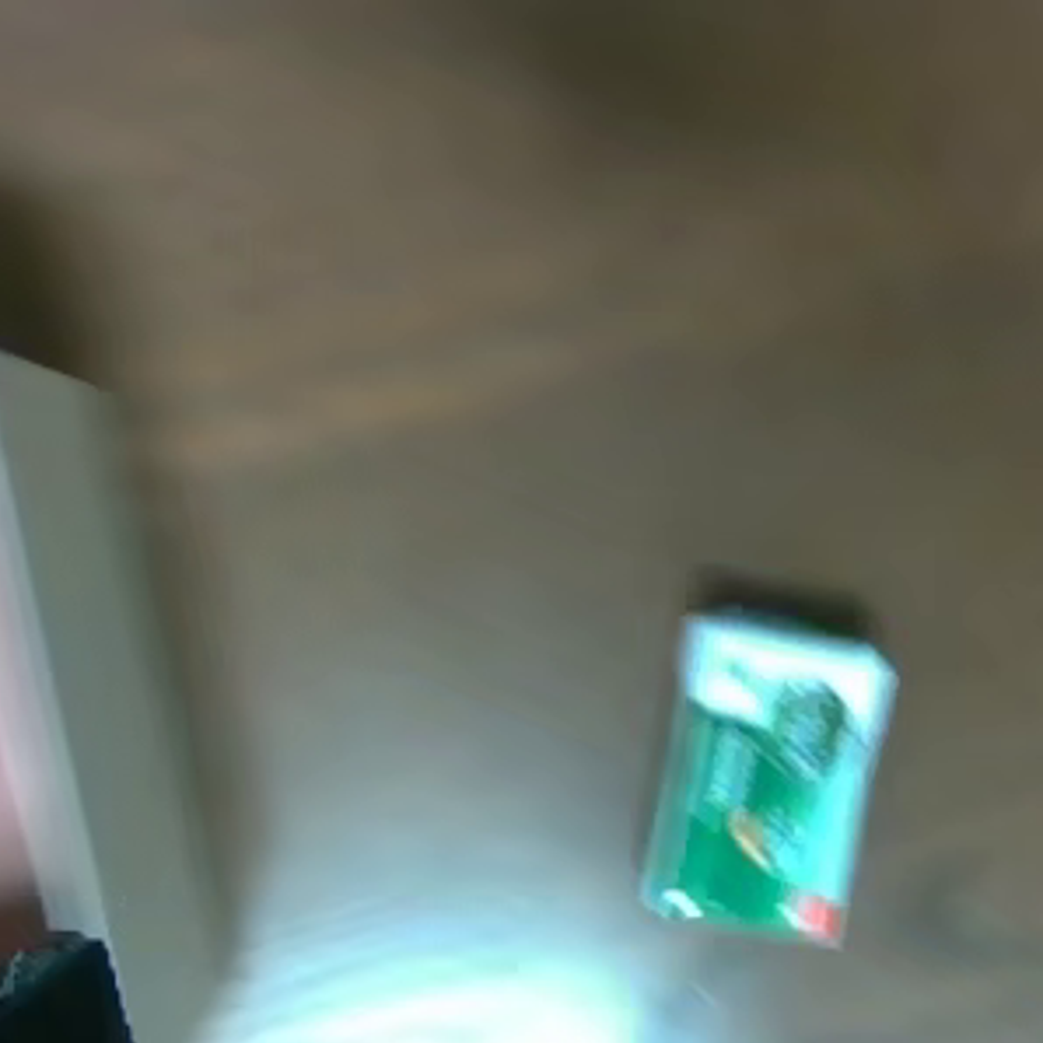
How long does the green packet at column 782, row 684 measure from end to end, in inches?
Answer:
3.6 inches
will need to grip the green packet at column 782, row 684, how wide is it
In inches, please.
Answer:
2.3 inches
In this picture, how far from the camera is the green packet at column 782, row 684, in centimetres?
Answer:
32.7 centimetres
